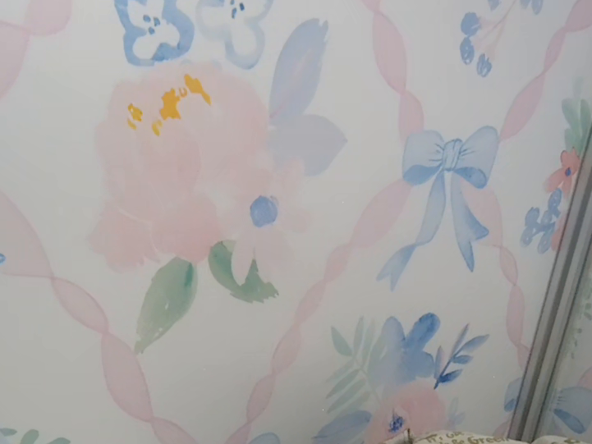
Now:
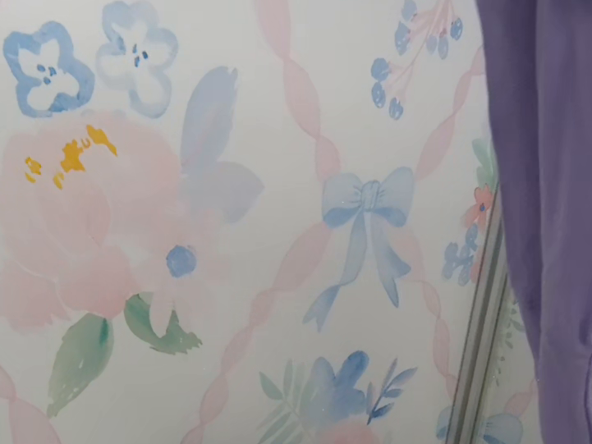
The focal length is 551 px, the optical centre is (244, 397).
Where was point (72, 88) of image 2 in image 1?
[174, 38]
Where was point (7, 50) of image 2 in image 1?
[118, 1]
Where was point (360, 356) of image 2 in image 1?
[432, 319]
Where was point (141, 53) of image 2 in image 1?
[238, 5]
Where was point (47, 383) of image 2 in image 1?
[136, 321]
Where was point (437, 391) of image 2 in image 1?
[507, 361]
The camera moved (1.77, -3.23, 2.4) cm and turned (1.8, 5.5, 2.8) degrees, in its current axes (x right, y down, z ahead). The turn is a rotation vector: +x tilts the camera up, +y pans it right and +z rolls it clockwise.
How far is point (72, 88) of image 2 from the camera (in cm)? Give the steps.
Same point in image 1: (174, 38)
Lens distortion: small, but non-square pixels can throw off triangulation
Depth by eye ≈ 40.9 cm
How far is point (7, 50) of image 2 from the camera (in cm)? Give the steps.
Same point in image 1: (118, 1)
Lens distortion: small, but non-square pixels can throw off triangulation
Depth by eye ≈ 38.0 cm
